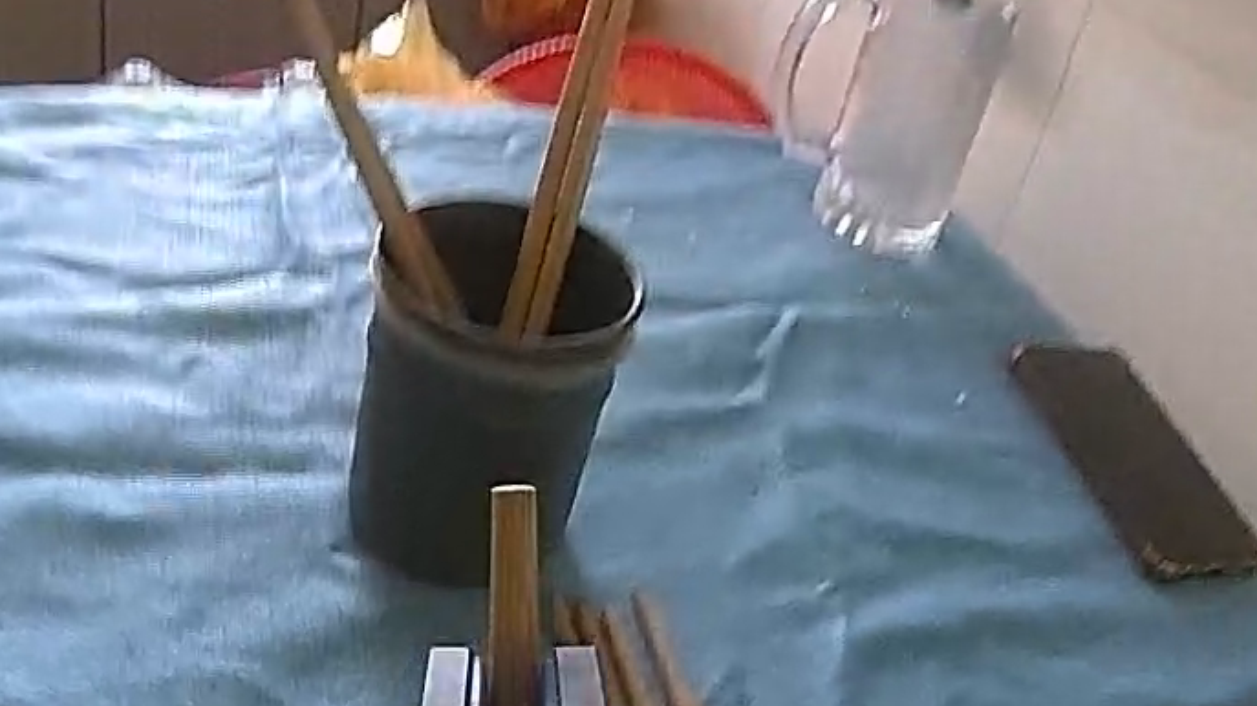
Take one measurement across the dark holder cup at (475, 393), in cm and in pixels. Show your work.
True size ≈ 7.1 cm
Endpoints: (369, 356), (593, 434)
Size in pixels = √((593 - 369)² + (434 - 356)²) = 237 px
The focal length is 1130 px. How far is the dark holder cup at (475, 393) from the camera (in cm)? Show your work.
Distance = focal length · true size / size in pixels = 1130 · 7.1 / 237 = 33.9 cm
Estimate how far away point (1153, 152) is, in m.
0.642
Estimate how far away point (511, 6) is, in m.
1.361
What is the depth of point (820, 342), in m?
0.525
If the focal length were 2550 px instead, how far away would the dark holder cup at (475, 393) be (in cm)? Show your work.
Distance = focal length · true size / size in pixels = 2550 · 7.1 / 237 = 76.4 cm
